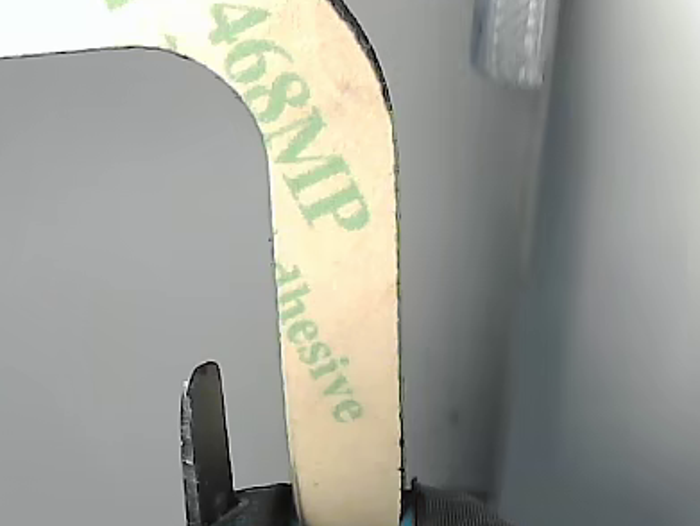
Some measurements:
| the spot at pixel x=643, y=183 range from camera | 204 mm |
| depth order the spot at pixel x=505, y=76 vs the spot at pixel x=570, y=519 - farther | The spot at pixel x=570, y=519 |
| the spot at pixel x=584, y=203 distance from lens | 207 mm |
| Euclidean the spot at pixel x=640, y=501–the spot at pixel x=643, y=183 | 63 mm |
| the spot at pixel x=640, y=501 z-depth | 225 mm |
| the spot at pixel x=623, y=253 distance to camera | 209 mm |
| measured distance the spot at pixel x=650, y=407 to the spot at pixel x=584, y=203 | 40 mm |
